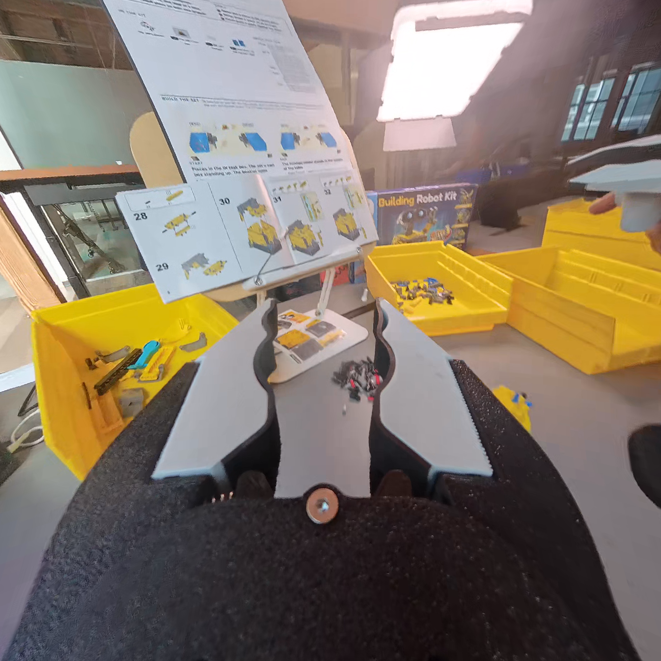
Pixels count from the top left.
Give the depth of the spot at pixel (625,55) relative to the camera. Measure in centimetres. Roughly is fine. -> 348 centimetres, roughly.
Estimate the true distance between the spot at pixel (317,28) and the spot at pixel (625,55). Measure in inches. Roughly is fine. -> About 152 inches.
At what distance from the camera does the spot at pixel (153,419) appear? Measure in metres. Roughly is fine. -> Close to 0.07 metres.
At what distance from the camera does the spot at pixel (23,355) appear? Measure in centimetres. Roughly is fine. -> 181 centimetres from the camera.
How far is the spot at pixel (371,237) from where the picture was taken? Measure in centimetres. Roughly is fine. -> About 50 centimetres from the camera.
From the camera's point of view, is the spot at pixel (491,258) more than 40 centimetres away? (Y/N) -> Y
